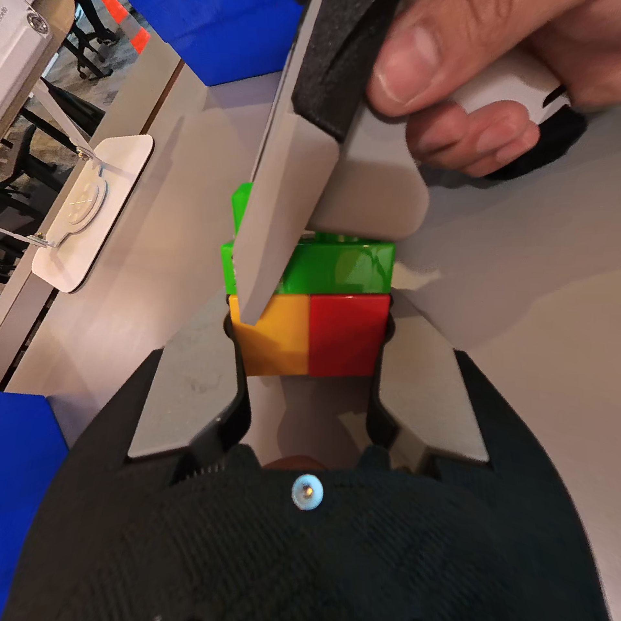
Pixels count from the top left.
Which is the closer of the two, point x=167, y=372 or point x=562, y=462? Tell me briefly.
Point x=167, y=372, it seems.

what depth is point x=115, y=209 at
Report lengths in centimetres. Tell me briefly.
Looks like 32.0cm.

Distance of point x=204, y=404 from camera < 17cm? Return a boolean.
true

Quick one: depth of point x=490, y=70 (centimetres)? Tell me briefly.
The depth is 9.4cm.

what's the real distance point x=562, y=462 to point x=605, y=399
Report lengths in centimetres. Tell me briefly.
They're about 3.0cm apart.

